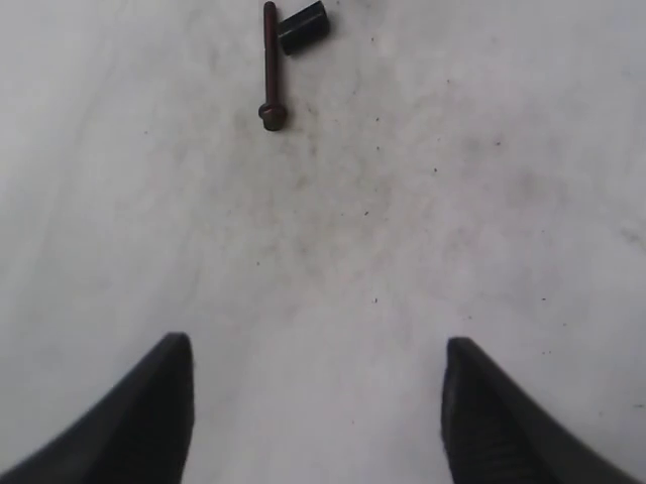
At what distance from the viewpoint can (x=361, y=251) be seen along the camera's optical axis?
285mm

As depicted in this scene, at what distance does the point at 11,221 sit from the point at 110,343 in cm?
13.4

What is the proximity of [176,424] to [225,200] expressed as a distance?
0.732 feet

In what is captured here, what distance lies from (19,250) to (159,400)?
0.35 m

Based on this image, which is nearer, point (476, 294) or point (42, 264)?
point (476, 294)

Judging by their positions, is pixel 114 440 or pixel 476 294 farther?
pixel 476 294

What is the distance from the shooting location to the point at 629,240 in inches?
9.24

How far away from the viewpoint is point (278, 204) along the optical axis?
1.004 feet

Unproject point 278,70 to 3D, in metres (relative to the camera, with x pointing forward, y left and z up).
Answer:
(0.312, 0.033, 0.093)

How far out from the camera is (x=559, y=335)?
243 mm

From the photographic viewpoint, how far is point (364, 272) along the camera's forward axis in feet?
0.93

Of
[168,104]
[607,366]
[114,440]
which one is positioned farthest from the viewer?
[168,104]

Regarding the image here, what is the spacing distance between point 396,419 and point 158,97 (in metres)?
0.26

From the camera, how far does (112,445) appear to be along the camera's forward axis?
0.08m

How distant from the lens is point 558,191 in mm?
247

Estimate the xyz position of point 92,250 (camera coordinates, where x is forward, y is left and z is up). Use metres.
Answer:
(0.354, 0.167, -0.022)

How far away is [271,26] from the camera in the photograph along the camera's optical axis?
31.6cm

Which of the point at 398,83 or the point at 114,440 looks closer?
the point at 114,440

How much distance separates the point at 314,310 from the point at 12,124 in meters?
0.29

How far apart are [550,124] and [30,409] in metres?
0.39

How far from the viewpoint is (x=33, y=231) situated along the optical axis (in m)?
0.38

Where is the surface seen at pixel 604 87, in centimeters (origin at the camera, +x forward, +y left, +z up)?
(24.4, -13.2, 6.4)

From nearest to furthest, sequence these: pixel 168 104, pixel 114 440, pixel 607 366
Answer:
pixel 114 440 < pixel 607 366 < pixel 168 104
